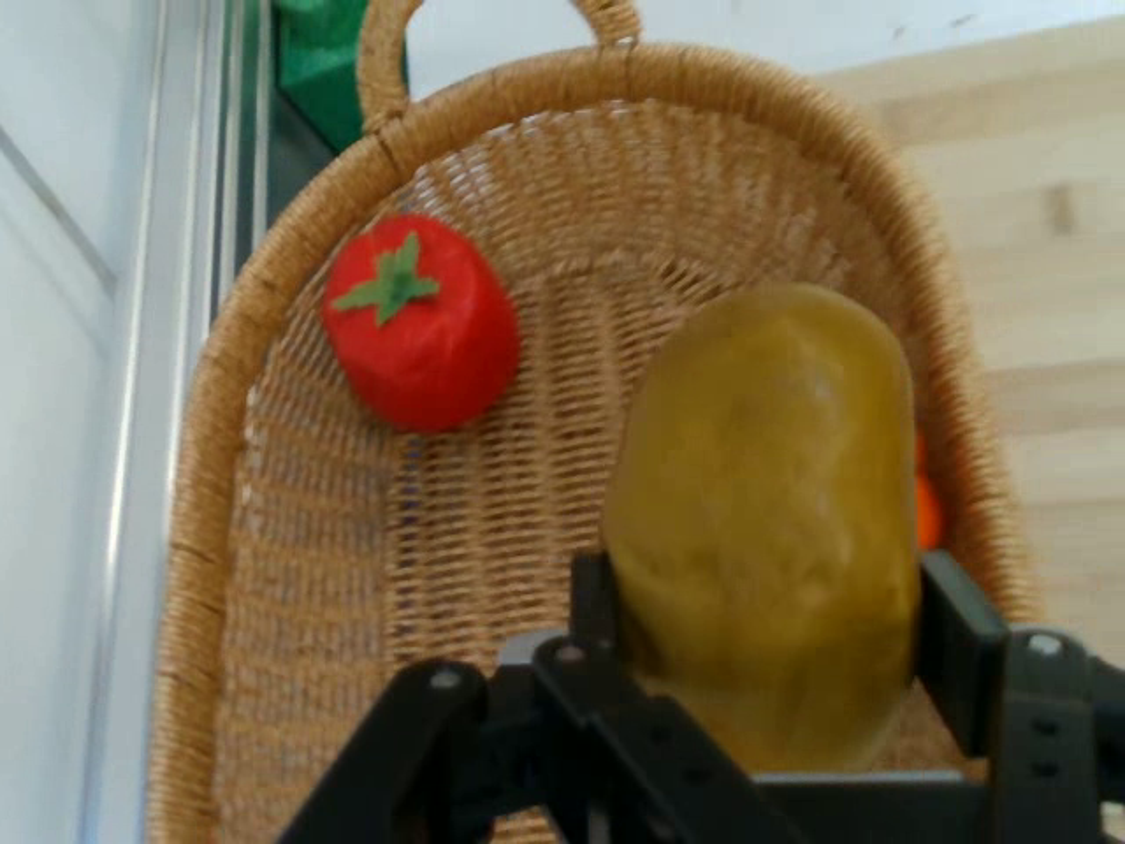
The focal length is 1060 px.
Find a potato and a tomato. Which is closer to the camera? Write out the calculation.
Potato: at (763, 528), depth ≈ 15.8 cm
Tomato: at (422, 327), depth ≈ 36.5 cm
Compare the depths: 15.8 < 36.5
Answer: potato
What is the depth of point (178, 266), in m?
0.576
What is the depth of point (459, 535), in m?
0.403
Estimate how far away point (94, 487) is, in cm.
53.2
